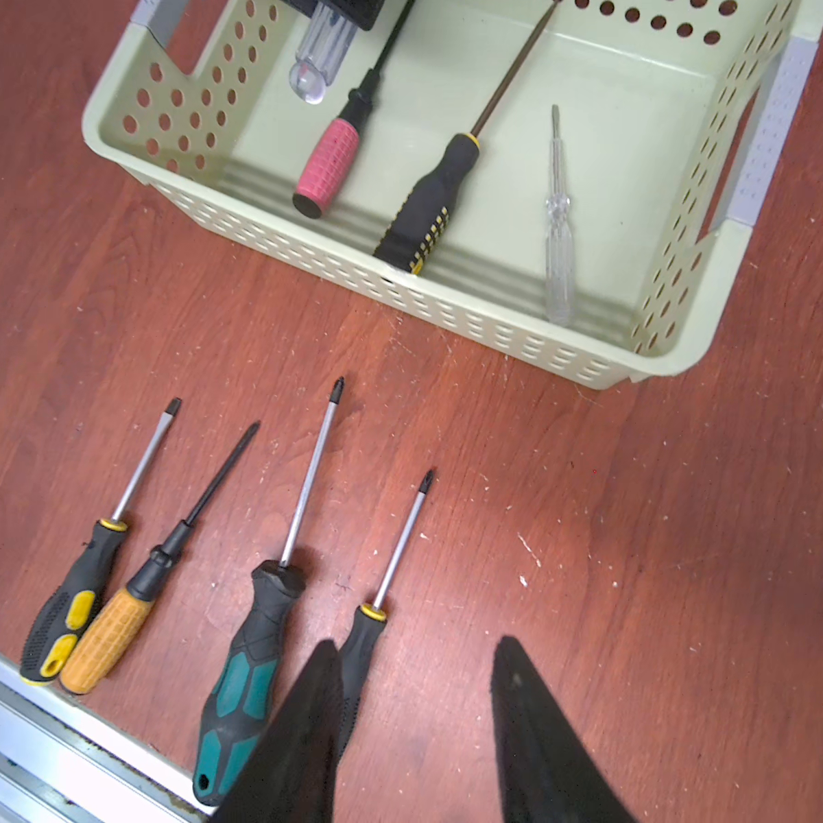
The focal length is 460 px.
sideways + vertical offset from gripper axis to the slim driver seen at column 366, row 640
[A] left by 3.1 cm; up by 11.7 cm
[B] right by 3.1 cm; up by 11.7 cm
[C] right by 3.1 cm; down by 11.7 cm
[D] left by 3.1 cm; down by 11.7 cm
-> [D]
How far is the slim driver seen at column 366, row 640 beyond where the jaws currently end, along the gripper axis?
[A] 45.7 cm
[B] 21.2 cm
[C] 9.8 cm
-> [C]
